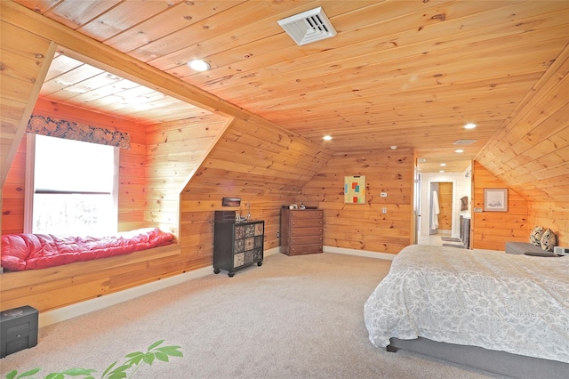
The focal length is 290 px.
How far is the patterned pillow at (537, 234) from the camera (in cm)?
514.6
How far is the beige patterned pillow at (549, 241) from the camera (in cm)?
467.2
